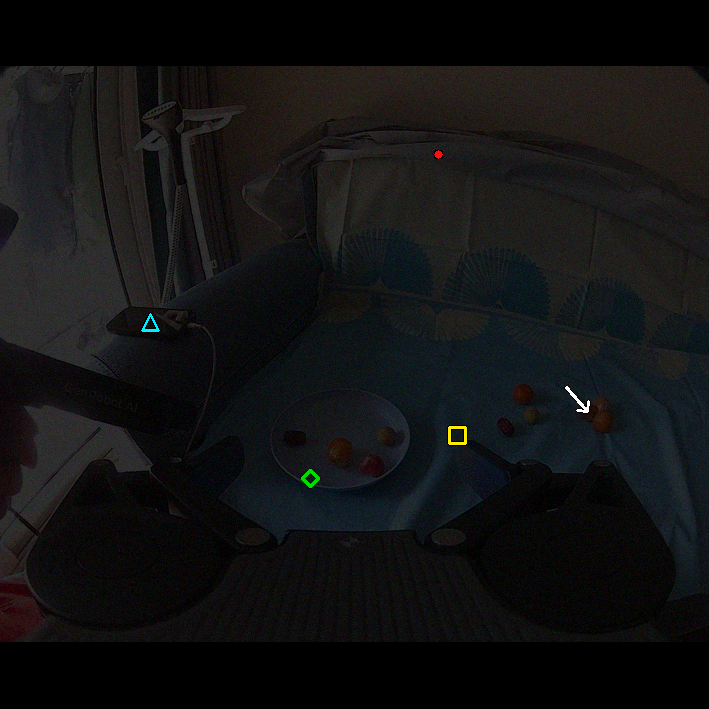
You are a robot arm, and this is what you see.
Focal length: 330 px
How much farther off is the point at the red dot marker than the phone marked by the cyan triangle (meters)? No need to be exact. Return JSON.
{"answer_m": 0.17}
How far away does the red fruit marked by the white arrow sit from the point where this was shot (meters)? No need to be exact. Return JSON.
{"answer_m": 0.45}
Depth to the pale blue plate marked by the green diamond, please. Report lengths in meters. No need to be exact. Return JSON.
{"answer_m": 0.41}
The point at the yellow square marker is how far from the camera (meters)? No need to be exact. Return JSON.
{"answer_m": 0.46}
